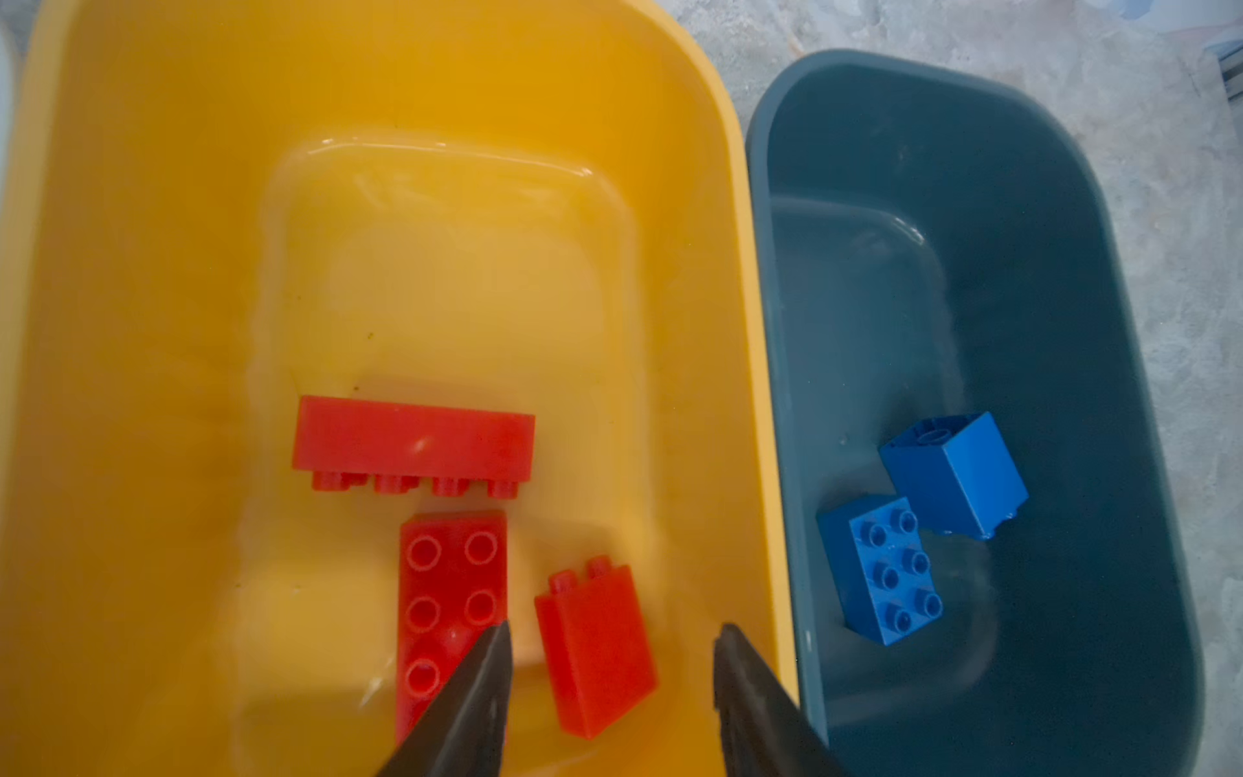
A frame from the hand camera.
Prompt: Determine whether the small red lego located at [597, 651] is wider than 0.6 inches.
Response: Yes

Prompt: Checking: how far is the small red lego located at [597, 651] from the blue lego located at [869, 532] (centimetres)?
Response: 11.5 centimetres

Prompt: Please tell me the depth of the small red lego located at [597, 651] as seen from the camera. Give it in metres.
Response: 0.145 metres

